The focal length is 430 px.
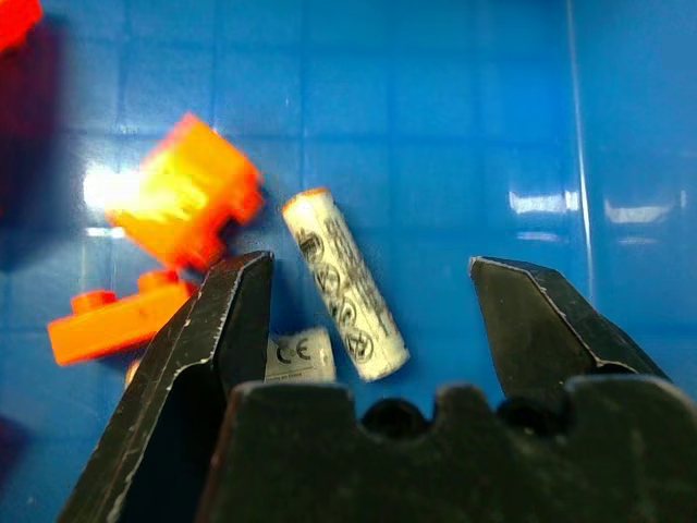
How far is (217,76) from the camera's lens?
12.1cm

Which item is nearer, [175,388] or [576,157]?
[175,388]

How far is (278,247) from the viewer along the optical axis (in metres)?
0.112

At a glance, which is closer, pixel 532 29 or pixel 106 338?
pixel 106 338

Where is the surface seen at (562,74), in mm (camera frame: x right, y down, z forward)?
(66, -56, 127)

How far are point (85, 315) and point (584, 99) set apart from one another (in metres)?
0.142

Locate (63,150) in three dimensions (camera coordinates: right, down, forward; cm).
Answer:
(-7.4, -2.9, 11.3)

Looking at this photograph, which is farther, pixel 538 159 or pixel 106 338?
pixel 538 159

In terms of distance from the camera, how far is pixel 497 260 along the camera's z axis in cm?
10.8

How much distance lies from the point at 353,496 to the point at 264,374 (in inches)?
2.36

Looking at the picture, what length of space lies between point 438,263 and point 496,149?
38 millimetres

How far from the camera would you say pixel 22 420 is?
101 mm

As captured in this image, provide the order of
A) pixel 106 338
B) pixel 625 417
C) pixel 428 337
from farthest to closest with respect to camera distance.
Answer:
pixel 428 337 > pixel 106 338 > pixel 625 417

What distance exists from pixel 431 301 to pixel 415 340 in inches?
0.44

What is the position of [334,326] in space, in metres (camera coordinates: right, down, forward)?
(-0.002, 0.017, 0.111)

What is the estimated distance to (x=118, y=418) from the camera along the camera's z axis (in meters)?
0.060

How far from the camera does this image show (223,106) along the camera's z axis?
0.119 m

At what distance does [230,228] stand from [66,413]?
0.059 metres

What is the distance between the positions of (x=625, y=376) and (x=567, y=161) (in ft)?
0.257

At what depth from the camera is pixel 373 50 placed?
4.95 inches

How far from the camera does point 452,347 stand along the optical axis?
0.359 ft

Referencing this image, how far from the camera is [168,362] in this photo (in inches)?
2.60

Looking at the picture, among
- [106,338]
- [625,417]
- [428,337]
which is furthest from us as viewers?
[428,337]
